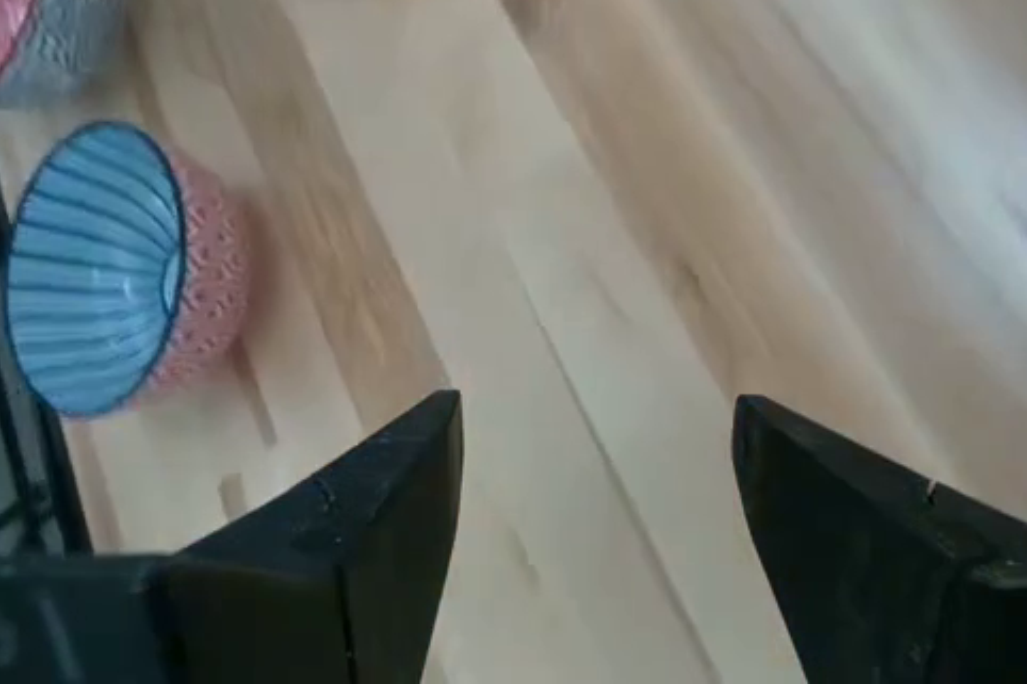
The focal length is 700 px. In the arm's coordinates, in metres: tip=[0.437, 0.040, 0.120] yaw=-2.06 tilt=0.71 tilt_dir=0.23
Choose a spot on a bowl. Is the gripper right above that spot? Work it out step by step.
Bowl: pixel (128, 250)
Going straight down, the gripper lands at: (765, 417)
Error right in the image ≈ -0.271 m
Error up in the image ≈ 0.072 m
Image right, in the arm's axes = (cos(yaw), sin(yaw)) = (cos(-2.06), sin(-2.06)) = (-0.470, -0.883)
Image up, in the arm's axes = (-sin(yaw), cos(yaw)) = (0.883, -0.470)
Move = error right × image right + error up × image up = -0.271 × (-0.470, -0.883) + 0.072 × (0.883, -0.470) = (0.191, 0.205) m
Target = tip + move = (0.437, 0.040) + (0.191, 0.205) = (0.628, 0.245) m
Distance to move = √(0.191² + 0.205²) = 0.280 m
Lined up (within 0.02 m)? 0.280 ≥ 0.02, so no
